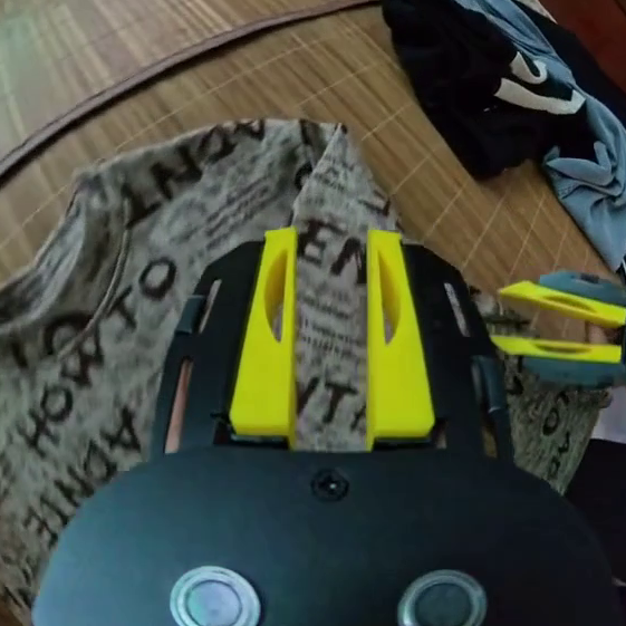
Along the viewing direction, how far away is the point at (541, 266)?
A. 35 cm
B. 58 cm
A.
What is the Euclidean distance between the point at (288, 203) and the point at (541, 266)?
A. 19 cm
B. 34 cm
B.
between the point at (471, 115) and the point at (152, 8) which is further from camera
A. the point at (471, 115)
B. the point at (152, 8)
A.
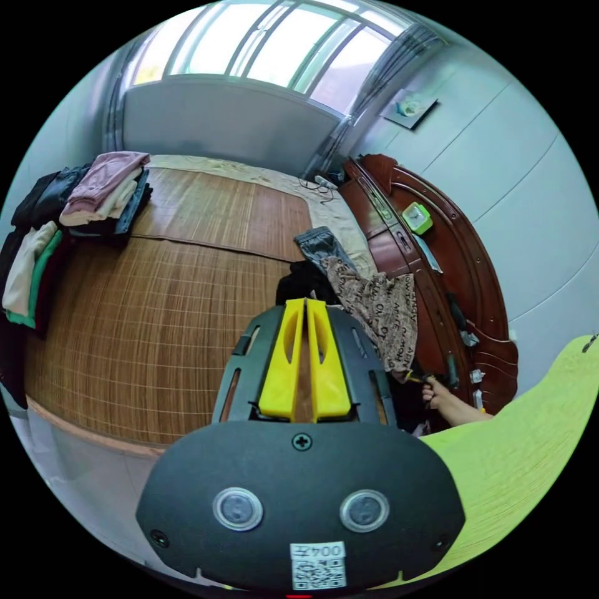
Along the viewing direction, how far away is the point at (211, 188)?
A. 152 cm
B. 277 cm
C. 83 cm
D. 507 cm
C.
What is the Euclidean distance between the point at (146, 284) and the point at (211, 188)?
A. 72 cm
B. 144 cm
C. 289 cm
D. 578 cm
A.
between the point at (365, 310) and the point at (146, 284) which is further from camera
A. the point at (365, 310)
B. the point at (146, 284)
A.
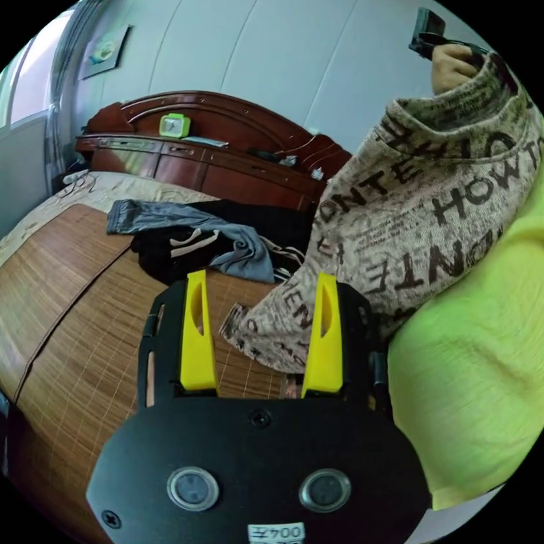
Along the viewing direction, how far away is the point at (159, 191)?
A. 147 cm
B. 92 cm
B.
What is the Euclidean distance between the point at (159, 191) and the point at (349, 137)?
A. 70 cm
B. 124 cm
B.
